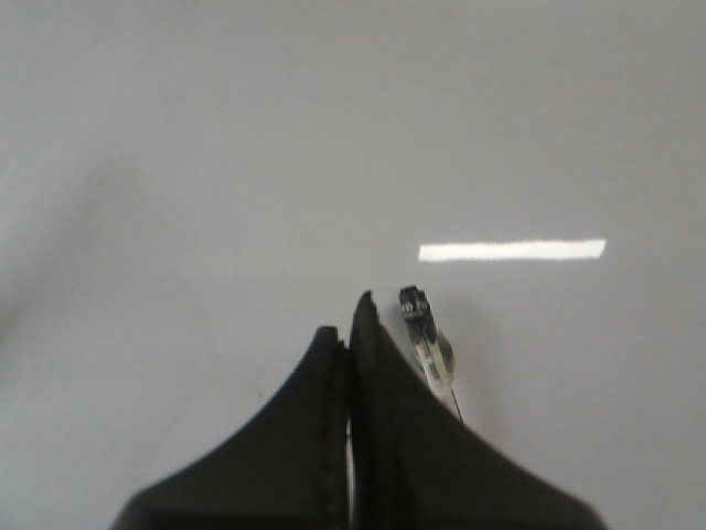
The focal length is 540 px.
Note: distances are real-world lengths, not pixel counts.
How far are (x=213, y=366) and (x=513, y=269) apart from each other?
0.789 ft

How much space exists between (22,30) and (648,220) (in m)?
0.519

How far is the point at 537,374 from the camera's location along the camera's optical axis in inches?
15.80

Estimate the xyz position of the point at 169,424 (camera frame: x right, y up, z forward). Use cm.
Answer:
(-14.1, -14.1, 41.7)

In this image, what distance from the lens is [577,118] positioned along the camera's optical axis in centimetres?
41.3

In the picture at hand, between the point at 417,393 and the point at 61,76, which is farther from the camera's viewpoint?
the point at 61,76

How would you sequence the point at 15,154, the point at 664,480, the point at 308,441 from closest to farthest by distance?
the point at 308,441 < the point at 664,480 < the point at 15,154

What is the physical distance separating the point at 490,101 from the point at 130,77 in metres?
0.287

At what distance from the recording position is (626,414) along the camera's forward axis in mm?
396

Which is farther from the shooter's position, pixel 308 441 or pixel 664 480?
pixel 664 480

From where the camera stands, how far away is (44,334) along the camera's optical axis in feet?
1.404

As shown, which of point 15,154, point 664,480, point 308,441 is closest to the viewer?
point 308,441

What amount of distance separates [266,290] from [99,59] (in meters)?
0.234

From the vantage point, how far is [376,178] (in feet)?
1.377

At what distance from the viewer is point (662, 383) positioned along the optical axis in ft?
1.298

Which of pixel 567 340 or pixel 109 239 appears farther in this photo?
pixel 109 239

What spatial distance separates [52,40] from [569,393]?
493 mm

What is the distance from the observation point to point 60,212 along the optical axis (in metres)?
0.435

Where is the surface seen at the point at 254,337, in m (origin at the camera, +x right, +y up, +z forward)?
(-0.077, -0.075, 0.418)

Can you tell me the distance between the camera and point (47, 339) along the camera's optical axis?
0.427 meters

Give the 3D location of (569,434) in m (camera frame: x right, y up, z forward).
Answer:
(0.157, -0.141, 0.397)

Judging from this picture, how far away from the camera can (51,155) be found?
0.439 meters

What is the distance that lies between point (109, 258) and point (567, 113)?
14.67 inches
